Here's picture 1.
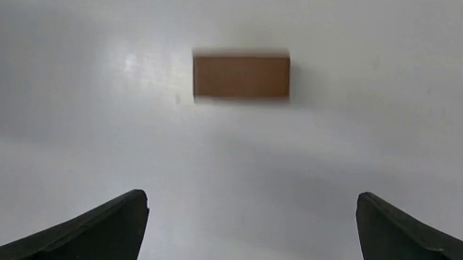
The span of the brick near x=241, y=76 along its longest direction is 0.059 m.
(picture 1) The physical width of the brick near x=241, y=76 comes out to 0.029 m.
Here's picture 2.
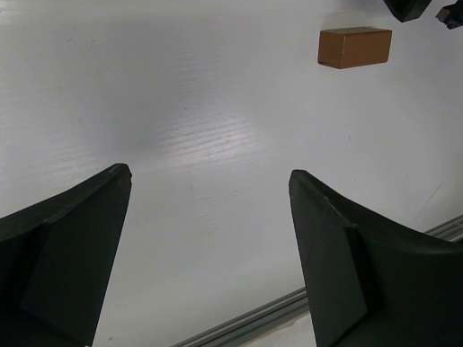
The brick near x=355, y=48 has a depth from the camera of 0.302 m.
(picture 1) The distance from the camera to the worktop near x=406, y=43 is 0.276 m.
